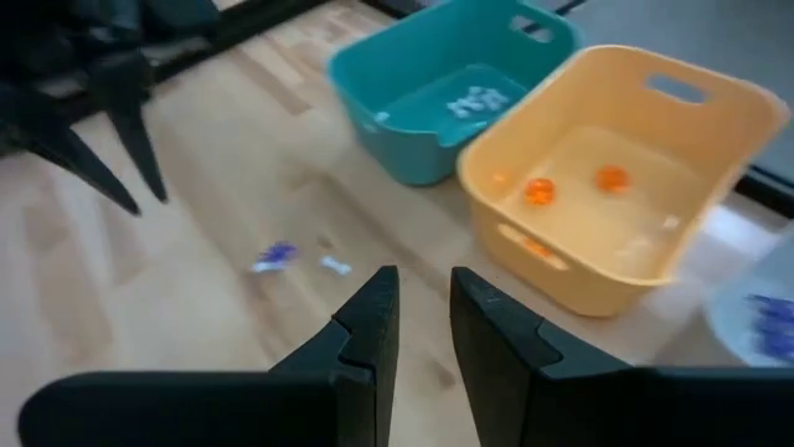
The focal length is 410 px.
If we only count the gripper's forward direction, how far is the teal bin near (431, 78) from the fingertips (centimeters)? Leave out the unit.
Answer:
37.3
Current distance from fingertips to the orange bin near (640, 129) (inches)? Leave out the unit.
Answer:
13.0
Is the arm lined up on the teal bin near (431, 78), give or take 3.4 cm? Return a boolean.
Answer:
false
